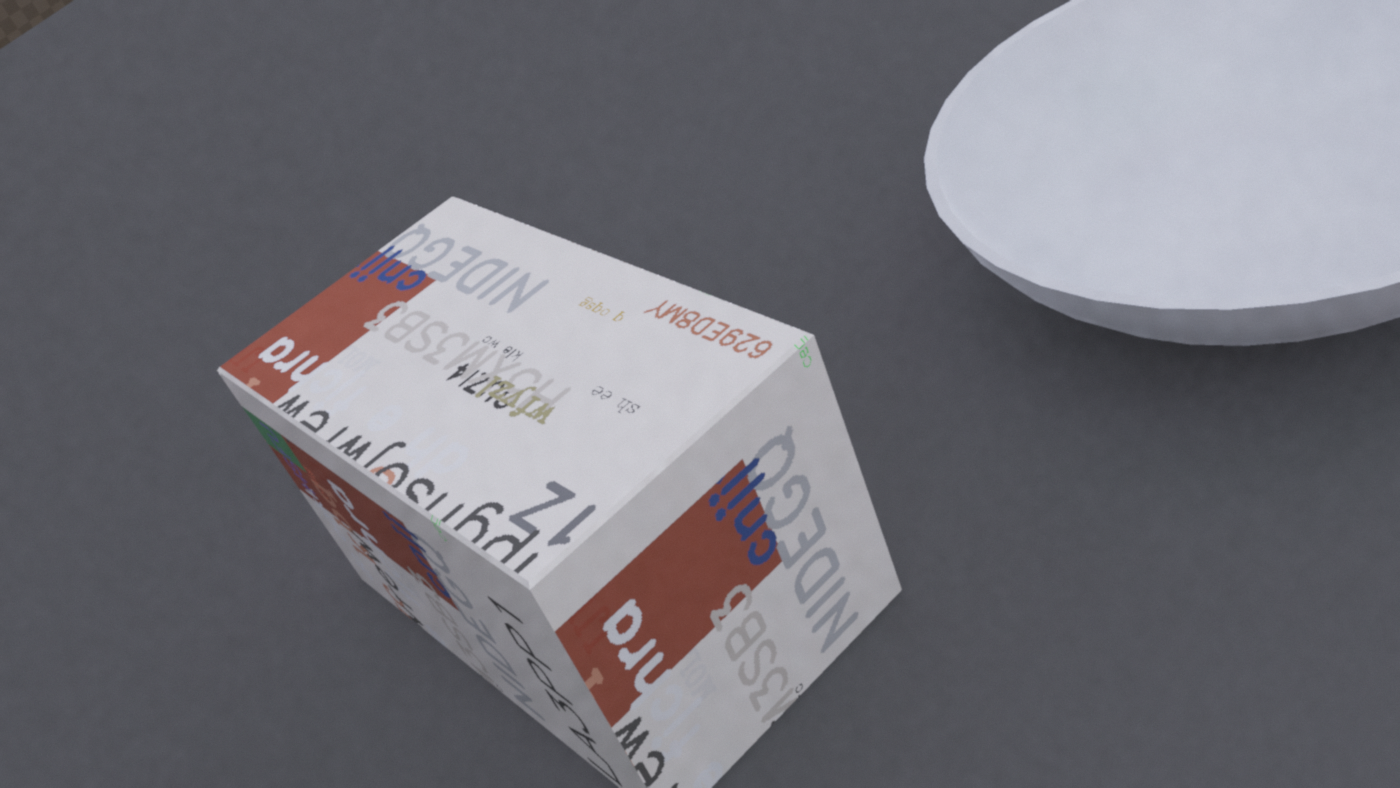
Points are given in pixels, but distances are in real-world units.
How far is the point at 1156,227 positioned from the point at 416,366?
191 mm

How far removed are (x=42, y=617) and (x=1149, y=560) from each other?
295mm

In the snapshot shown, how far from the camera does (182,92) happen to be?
2.216 ft

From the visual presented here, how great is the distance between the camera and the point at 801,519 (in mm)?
271

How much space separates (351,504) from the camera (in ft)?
0.99

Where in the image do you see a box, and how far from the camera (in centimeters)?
[580,484], 24.6 centimeters

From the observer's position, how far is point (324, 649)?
1.135ft

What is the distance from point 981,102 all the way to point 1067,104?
0.092ft

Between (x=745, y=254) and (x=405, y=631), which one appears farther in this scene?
(x=745, y=254)

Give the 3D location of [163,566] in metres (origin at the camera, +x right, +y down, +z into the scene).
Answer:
(-0.149, 0.048, 0.393)

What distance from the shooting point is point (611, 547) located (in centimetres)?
24.0

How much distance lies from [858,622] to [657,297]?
79 millimetres

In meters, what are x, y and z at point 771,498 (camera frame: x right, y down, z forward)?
(0.013, 0.019, 0.264)

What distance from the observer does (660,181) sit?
0.47 meters

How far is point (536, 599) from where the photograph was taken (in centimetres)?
23.2

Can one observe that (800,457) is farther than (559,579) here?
Yes

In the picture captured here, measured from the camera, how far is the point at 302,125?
598 millimetres

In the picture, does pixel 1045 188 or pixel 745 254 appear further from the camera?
pixel 745 254
